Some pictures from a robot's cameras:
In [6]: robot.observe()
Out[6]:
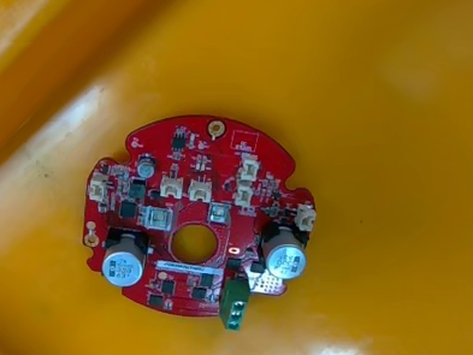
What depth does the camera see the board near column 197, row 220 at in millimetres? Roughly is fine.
Approximately 190 millimeters

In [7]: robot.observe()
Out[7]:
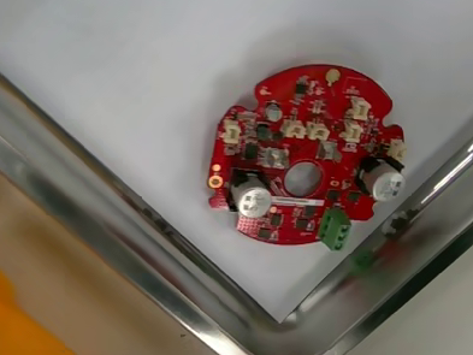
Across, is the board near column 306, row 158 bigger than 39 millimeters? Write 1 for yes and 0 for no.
1

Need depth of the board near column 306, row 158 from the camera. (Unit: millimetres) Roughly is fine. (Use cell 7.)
Approximately 218 millimeters

